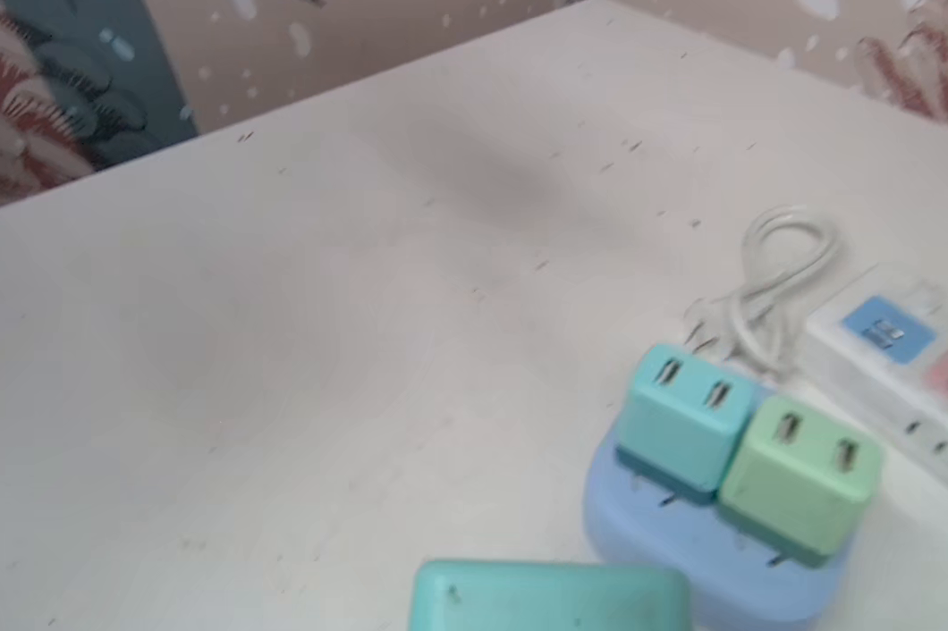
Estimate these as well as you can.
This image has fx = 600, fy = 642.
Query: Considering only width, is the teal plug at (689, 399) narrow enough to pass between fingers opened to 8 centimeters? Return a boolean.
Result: true
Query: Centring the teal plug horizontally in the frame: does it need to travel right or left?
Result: left
